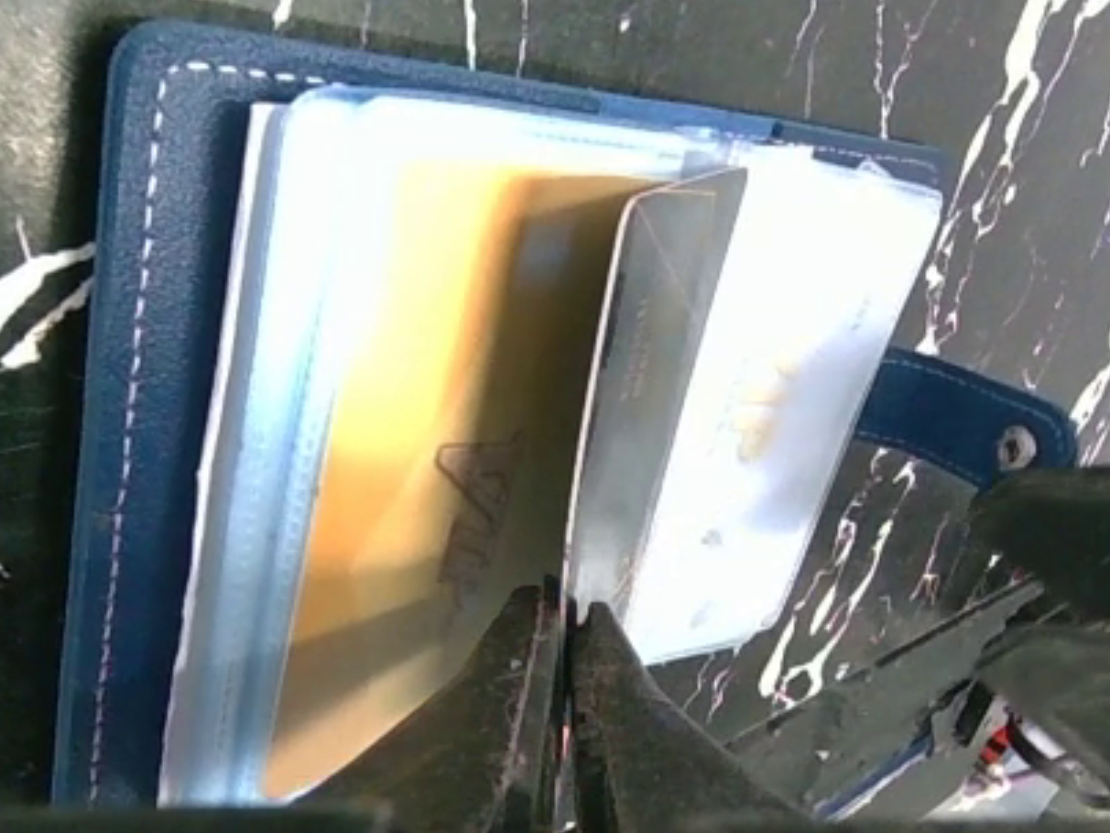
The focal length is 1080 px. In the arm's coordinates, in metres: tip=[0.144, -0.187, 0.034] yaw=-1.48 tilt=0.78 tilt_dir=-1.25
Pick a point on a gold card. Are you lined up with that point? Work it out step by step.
Gold card: at (460, 411)
Where the gripper would land if lowered vertically: (491, 554)
Error right in the image ≈ -0.003 m
Error up in the image ≈ 0.027 m
Image right, in the arm's axes = (cos(yaw), sin(yaw)) = (cos(-1.48), sin(-1.48)) = (0.091, -0.996)
Image up, in the arm's axes = (-sin(yaw), cos(yaw)) = (0.996, 0.091)
Move = error right · image right + error up · image up = -0.003 · (0.091, -0.996) + 0.027 · (0.996, 0.091) = (0.027, 0.005) m
Goal = tip + move = (0.144, -0.187) + (0.027, 0.005) = (0.171, -0.182) m
Length of the move = √(0.027² + 0.005²) = 0.027 m
Lined up (within 0.02 m)? 0.027 ≥ 0.02, so no
